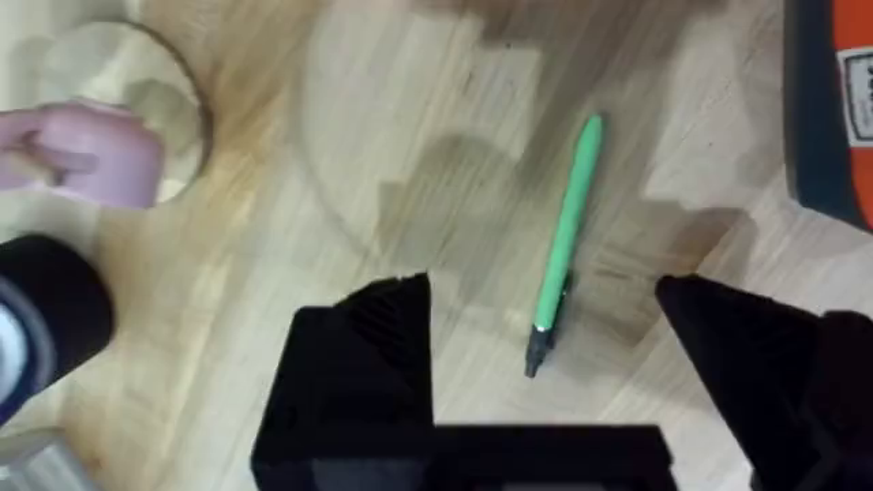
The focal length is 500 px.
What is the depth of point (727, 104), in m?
0.22
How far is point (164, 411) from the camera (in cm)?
36.0
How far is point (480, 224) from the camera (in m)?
0.27
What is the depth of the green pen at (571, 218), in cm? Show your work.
Real size ≈ 14.6 cm
Edges: (531, 377), (597, 116)
Apparent size = √((597 - 531)² + (377 - 116)²) = 269 px
Depth = focal length · real size / apparent size = 500 · 14.6 / 269 = 27.1 cm
